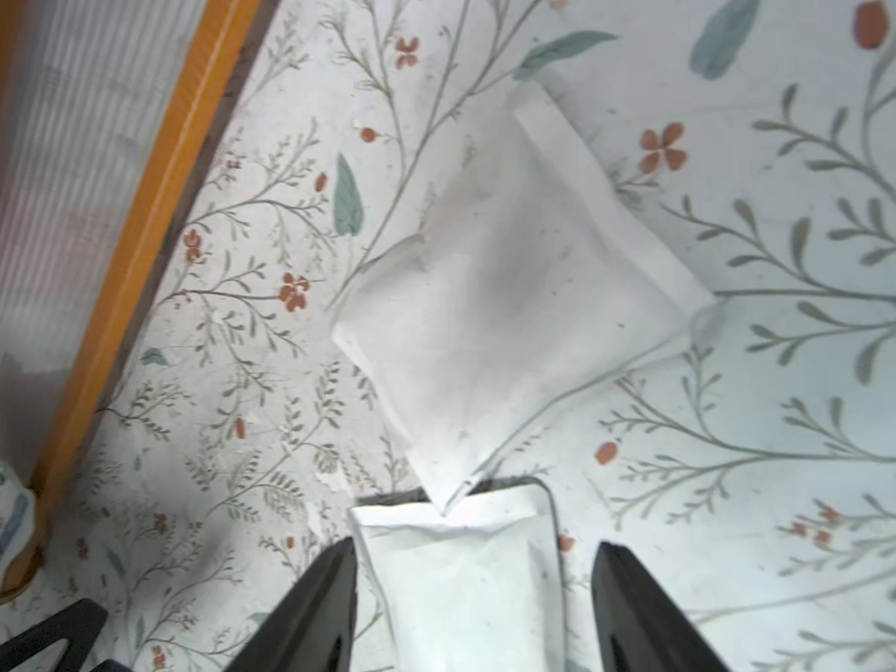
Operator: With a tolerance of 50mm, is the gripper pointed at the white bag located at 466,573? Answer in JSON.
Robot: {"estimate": false}
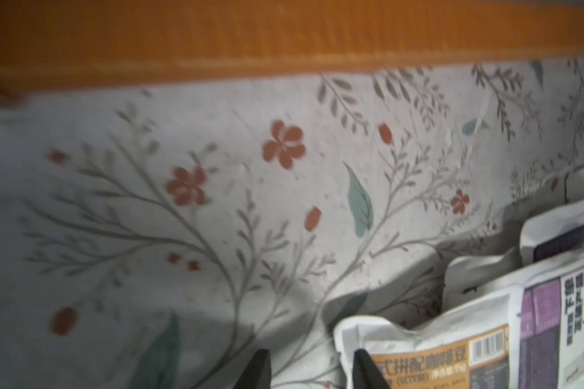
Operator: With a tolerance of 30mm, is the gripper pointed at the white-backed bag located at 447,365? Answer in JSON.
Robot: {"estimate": false}
